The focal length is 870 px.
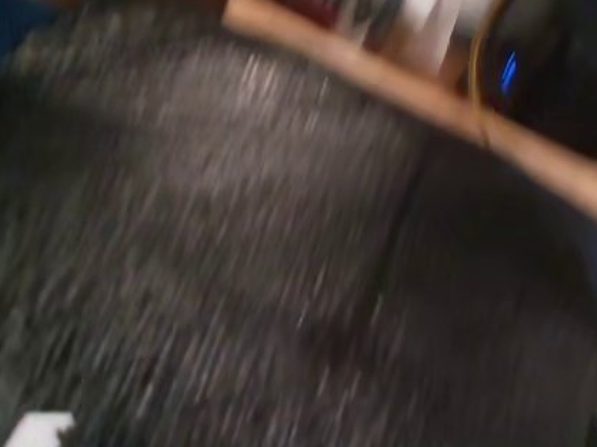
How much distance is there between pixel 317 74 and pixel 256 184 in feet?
0.501

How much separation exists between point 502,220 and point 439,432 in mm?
222

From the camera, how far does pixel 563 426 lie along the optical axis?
542mm

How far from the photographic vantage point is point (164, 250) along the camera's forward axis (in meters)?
0.529

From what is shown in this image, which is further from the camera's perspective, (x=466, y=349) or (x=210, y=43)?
(x=210, y=43)

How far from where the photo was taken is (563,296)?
2.080 feet

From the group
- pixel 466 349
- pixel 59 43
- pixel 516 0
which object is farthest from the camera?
pixel 516 0

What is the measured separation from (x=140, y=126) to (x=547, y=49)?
1.590 metres

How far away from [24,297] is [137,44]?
0.828 ft

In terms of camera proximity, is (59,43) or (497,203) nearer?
(59,43)

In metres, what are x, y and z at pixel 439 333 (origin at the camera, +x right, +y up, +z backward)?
(0.091, -0.071, -0.561)

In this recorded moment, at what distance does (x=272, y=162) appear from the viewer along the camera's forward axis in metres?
0.619

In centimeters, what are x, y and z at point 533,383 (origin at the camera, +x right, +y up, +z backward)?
(15.2, -10.4, -56.0)

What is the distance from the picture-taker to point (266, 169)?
0.612 m

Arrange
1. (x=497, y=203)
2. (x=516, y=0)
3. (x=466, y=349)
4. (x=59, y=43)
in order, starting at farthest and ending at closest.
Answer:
(x=516, y=0)
(x=497, y=203)
(x=59, y=43)
(x=466, y=349)

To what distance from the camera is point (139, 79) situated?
62.9cm

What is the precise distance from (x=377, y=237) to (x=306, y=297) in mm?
87

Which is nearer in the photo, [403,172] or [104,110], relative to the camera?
[104,110]

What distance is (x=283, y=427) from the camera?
46.7 centimetres

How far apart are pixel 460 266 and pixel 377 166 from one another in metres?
0.102

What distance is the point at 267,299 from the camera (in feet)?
1.734

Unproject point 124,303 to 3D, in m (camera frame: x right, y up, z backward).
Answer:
(-0.096, -0.044, -0.492)

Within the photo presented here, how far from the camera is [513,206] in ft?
2.259
